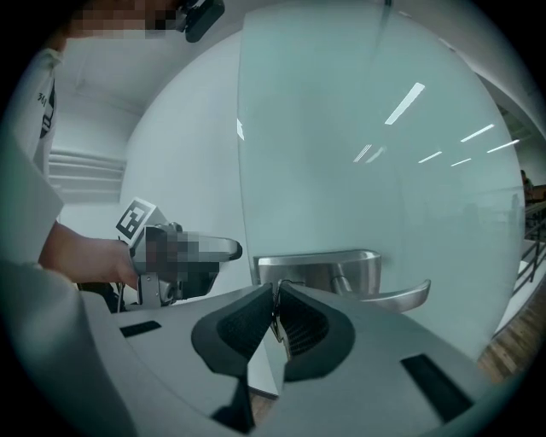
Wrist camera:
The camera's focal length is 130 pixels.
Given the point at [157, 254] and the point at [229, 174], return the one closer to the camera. The point at [157, 254] is nearer.
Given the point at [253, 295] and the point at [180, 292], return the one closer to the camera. The point at [253, 295] is nearer.
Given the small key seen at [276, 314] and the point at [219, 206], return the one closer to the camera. The small key seen at [276, 314] is nearer.
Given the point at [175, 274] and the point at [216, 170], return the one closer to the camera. The point at [175, 274] is nearer.
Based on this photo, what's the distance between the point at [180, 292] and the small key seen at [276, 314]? It's about 14 centimeters.
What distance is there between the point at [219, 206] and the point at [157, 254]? Somewhere around 25 centimeters.
